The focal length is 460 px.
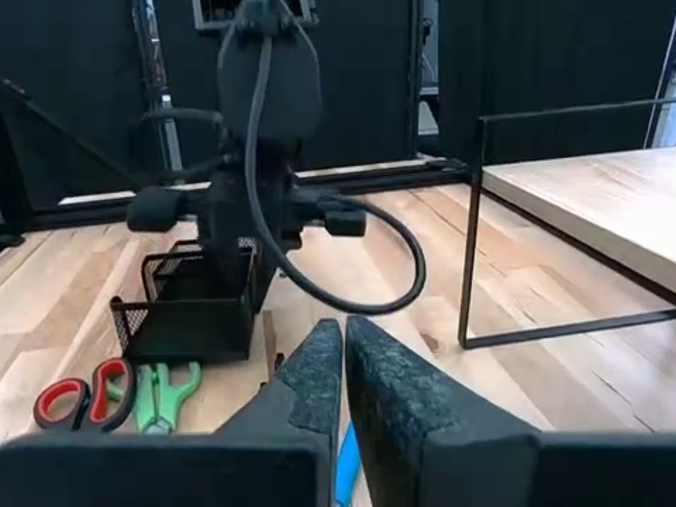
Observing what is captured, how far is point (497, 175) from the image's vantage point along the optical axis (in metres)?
0.300

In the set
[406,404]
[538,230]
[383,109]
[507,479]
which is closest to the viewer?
[507,479]

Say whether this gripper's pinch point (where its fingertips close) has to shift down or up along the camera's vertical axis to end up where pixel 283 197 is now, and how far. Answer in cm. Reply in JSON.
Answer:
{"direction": "up", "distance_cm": 5.7}

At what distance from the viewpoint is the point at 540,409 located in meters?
0.313

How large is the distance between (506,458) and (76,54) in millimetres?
1501

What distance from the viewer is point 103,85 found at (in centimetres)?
124.5

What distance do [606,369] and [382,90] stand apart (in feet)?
4.167

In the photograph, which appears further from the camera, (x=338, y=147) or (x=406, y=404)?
(x=338, y=147)

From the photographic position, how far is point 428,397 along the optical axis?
0.220ft

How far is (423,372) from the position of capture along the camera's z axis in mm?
76

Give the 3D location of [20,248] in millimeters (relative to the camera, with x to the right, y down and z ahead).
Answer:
(-463, -7, 616)

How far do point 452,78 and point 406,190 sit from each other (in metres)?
0.928

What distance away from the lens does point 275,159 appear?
29.2 centimetres

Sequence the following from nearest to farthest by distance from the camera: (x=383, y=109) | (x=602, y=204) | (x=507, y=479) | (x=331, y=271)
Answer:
1. (x=507, y=479)
2. (x=602, y=204)
3. (x=331, y=271)
4. (x=383, y=109)

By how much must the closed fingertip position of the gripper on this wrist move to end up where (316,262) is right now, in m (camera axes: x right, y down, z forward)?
(-0.027, -0.008, 0.418)

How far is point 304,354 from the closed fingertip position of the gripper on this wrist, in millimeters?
28

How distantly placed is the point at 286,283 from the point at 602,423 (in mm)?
298

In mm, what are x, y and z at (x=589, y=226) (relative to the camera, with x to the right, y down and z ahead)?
(119, -13, 228)

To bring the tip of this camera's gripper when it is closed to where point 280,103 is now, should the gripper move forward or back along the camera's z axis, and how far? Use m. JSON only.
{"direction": "forward", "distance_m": 0.159}

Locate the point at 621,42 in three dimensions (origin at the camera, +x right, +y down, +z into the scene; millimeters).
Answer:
(891, -666, 1513)

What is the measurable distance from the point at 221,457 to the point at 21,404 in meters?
0.387

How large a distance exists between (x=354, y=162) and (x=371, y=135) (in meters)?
0.104

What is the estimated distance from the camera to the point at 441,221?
0.622 m

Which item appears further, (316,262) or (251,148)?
(316,262)

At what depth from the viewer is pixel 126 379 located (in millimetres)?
336

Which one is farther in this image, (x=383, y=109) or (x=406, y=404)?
(x=383, y=109)

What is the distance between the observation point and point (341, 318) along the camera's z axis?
41.8 cm
